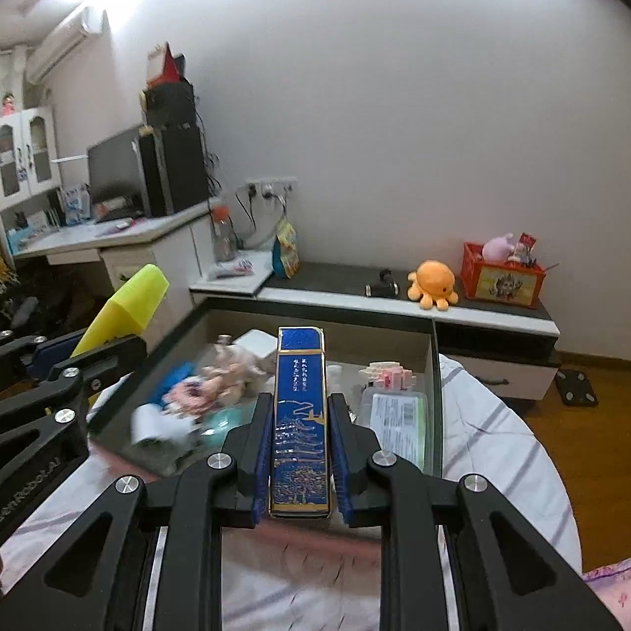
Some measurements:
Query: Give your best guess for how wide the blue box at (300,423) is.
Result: ~1.8 centimetres
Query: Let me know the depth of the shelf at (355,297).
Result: ~106.5 centimetres
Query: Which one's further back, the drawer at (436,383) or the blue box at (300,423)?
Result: The drawer
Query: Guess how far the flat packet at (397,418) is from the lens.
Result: ~22.5 centimetres
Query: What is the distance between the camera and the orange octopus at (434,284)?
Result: ~96.0 centimetres
